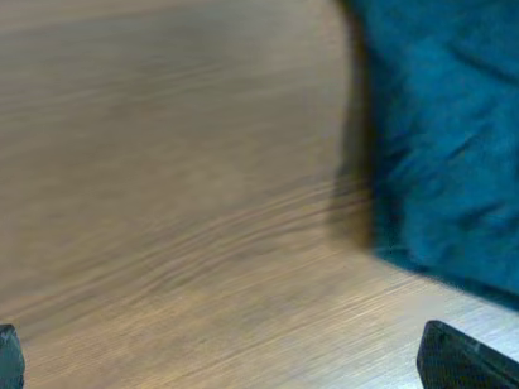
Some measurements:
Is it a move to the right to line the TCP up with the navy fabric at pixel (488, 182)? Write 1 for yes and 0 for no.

1

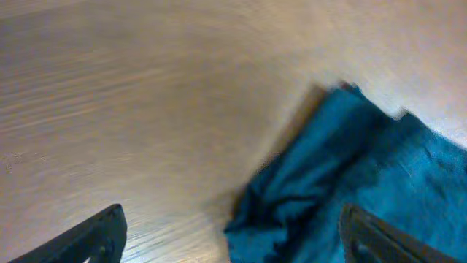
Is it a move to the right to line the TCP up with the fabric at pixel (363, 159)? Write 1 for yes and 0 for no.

1

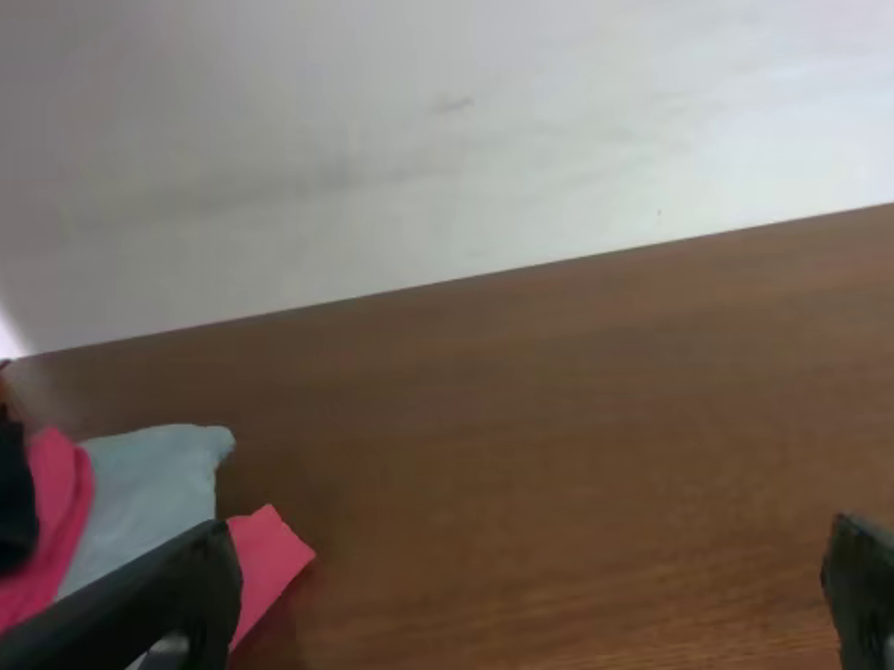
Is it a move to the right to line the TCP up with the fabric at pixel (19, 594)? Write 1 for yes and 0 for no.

0

